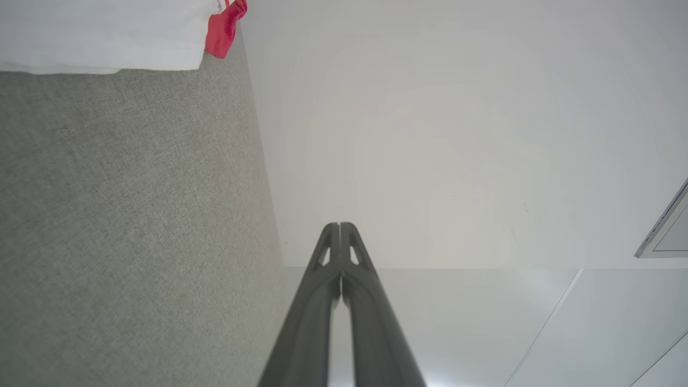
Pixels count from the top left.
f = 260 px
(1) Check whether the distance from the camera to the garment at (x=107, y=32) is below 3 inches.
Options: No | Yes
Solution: No
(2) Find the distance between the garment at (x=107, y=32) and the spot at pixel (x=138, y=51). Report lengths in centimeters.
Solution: 1.6 centimeters.
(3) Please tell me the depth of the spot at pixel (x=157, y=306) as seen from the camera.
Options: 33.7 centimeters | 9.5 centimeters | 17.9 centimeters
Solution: 17.9 centimeters
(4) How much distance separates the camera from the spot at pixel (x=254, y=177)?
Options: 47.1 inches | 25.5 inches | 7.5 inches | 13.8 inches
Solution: 13.8 inches
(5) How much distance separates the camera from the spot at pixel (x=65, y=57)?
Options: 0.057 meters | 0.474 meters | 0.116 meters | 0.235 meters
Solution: 0.116 meters
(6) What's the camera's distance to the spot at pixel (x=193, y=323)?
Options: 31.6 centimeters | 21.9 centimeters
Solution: 21.9 centimeters
